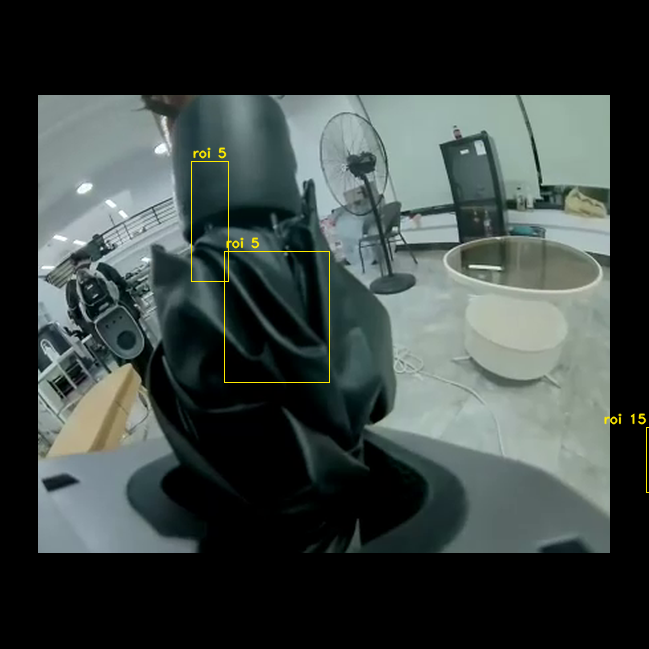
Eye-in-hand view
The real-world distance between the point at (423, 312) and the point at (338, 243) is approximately 1.97 meters.
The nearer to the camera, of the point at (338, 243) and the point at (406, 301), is the point at (406, 301).
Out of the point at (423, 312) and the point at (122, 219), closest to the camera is the point at (423, 312).
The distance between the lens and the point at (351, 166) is 1.32 meters.
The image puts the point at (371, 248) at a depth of 2.43 meters.
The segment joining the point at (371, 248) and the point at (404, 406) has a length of 2.10 meters.
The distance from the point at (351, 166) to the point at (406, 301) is 1.12 meters.
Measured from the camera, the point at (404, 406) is 0.78 meters away.
